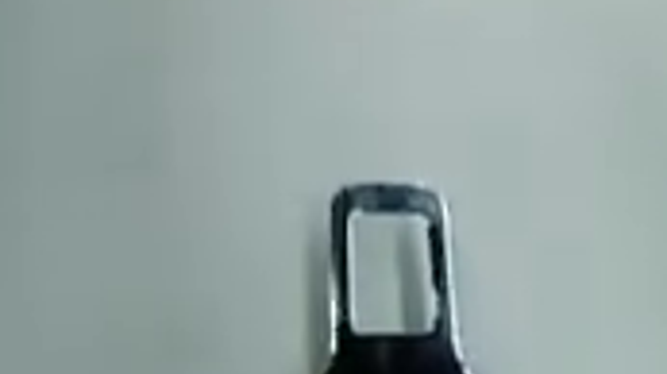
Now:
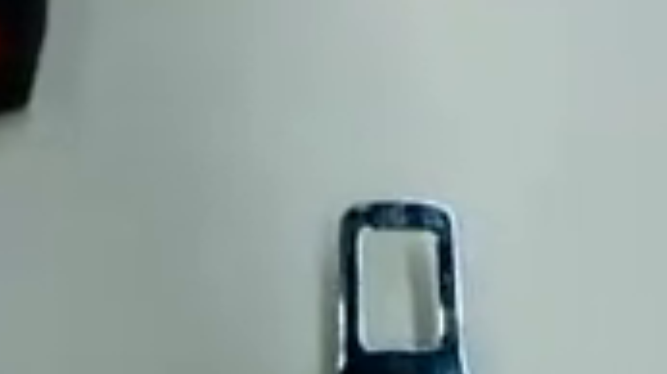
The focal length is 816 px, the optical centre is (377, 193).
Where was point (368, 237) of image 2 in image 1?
moved
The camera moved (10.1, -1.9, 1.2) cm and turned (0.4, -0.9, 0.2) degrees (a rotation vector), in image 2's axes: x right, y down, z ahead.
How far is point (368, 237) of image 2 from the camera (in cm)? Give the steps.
In image 1: it moved, so can't triangulate
Estimated depth ≈ 16.4 cm
